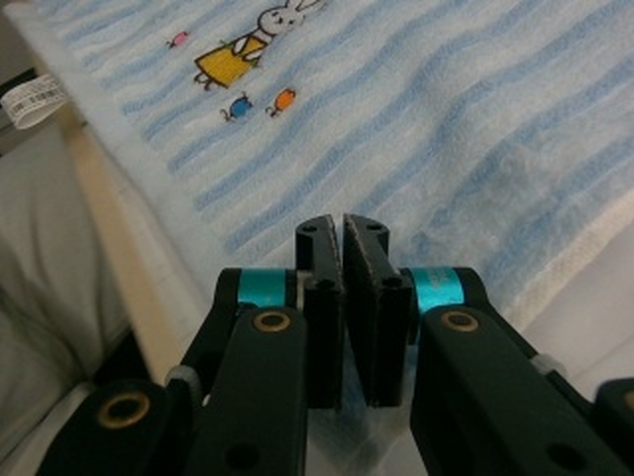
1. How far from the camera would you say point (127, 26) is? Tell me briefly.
Roughly 20.4cm from the viewpoint.
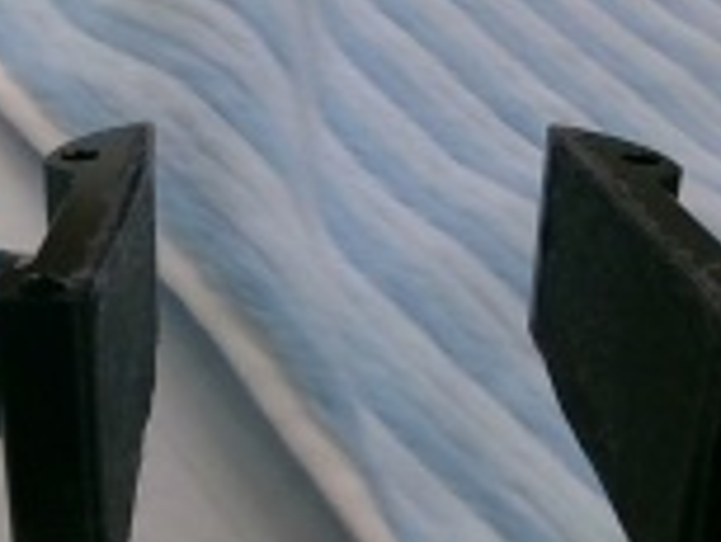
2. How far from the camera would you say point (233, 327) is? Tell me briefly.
Roughly 16.6cm from the viewpoint.
